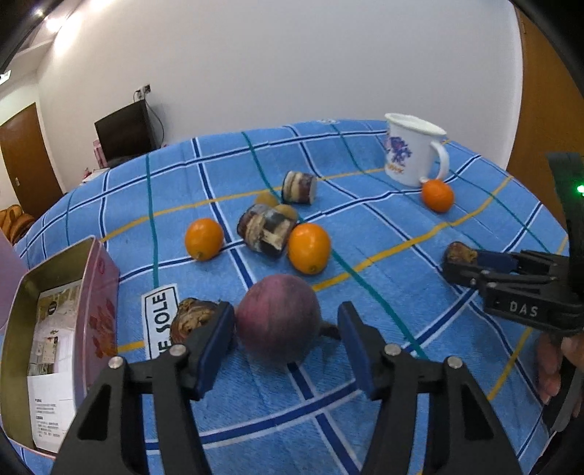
> Tell me how far into the scene the purple fruit at (278, 317) sits, measured from the camera. I need it in inches. Round it.
Around 4in
> Can you tell how far the surface at (467, 187) is from the camera? I need it in inches. Round it.
Around 10in
> how far away is the surface at (290, 293) from the camera in this shot
I need it in inches. Round it.
Around 4in
> What's the z-distance of the surface at (219, 143) from the camera? I need it in inches. Round it.
Around 11in
> what is distance of the surface at (149, 83) to the camera
I need it in inches. Round it.
Around 42in
> Next, the distance between the purple fruit at (278, 317) and the surface at (149, 83). I need it in inches. Round it.
Around 73in
